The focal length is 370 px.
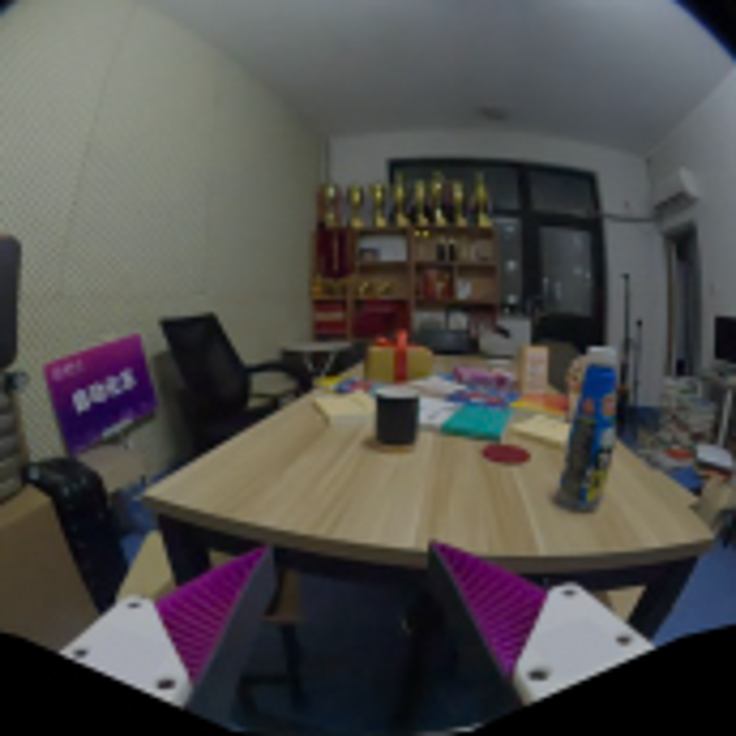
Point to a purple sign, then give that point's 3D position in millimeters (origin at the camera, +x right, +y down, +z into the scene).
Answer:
(96, 400), at (-1240, 115, 1376)

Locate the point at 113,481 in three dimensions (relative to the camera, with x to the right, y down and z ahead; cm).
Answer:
(-99.7, 42.1, 116.4)

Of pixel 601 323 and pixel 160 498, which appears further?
pixel 601 323

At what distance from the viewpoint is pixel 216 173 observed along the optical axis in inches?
82.72

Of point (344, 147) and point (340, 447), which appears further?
point (344, 147)

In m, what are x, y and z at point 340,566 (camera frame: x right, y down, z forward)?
(-0.032, 0.238, 0.404)

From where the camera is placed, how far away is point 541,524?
40.7 centimetres

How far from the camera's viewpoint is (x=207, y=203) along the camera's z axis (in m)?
2.087

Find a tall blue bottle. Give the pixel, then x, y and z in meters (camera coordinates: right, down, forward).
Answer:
(592, 430), at (0.284, 0.071, 0.405)

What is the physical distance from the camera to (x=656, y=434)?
2120 millimetres

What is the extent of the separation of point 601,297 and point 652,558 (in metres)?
3.900

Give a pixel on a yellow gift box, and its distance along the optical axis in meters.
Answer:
[404,357], 1.211 meters

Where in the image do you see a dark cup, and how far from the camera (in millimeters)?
(400,417), 662 millimeters

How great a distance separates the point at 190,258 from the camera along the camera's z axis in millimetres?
2014

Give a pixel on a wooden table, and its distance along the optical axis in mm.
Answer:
[323, 498], 489 mm

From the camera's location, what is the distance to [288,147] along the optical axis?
2962 mm

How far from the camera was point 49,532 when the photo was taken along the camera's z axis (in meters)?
0.789

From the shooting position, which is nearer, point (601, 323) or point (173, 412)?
point (173, 412)

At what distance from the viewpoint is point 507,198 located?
11.353ft

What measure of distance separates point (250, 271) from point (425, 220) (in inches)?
70.53

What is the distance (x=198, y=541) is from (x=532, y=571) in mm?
451

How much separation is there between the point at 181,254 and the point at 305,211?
5.994 ft
